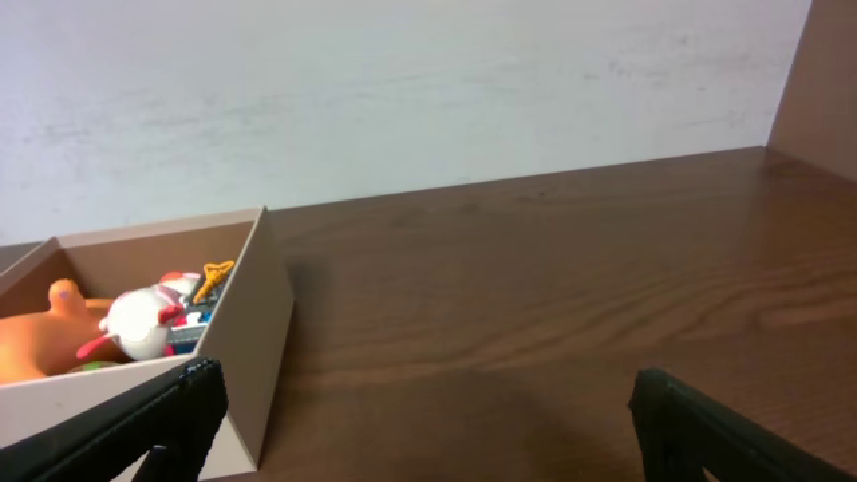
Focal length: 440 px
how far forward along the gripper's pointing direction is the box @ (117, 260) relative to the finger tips 10.4 in
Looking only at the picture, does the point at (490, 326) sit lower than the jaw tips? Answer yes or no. No
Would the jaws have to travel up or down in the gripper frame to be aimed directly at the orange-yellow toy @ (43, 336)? Down
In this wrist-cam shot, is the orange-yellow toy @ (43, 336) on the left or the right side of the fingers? Left
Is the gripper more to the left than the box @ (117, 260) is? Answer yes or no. No
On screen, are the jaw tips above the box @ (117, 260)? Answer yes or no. No
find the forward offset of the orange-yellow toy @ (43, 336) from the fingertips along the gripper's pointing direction 6.0 in
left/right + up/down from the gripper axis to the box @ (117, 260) Left by 10.7 in / down by 4.1 in
